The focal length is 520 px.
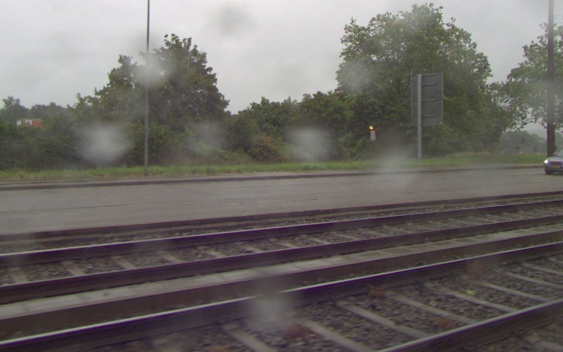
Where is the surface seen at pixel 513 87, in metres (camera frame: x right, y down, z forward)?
(21.26, -7.89, 49.56)

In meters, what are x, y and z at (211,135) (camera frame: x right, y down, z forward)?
(-4.61, -2.55, 33.38)

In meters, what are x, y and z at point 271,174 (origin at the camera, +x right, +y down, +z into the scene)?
(-0.49, -0.07, 22.39)

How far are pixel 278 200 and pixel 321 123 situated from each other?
26716 millimetres

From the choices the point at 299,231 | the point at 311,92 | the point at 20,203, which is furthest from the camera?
the point at 311,92

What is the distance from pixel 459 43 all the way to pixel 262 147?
3506 centimetres

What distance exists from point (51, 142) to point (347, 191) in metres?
14.2

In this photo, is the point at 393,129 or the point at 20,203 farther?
the point at 393,129

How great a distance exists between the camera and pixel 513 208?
42.8ft

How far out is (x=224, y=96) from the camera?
137ft

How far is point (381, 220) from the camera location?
10419 mm

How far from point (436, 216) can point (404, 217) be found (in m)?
0.91

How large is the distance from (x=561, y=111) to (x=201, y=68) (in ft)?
112

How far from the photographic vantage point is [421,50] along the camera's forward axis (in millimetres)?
51535

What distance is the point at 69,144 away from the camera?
74.4 ft

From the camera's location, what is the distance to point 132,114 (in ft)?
103

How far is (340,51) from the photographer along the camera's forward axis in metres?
58.1

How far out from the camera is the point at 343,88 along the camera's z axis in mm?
55641

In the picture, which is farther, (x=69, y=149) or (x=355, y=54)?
(x=355, y=54)

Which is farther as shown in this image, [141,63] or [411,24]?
[411,24]

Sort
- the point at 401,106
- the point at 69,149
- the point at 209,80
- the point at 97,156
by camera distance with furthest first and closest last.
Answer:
the point at 401,106 > the point at 209,80 > the point at 97,156 > the point at 69,149

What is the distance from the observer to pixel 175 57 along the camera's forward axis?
34730 mm

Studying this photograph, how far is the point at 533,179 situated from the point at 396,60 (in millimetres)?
45405
